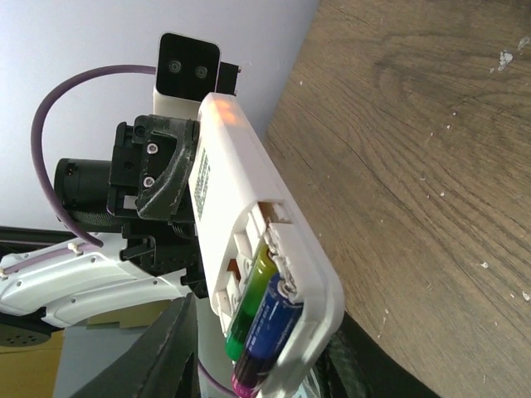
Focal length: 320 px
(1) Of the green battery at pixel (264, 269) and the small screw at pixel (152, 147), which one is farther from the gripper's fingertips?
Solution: the small screw
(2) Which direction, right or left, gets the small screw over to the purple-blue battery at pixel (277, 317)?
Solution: right
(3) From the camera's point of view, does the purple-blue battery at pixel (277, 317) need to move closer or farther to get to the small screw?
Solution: farther
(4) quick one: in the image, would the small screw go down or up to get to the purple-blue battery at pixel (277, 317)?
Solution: down
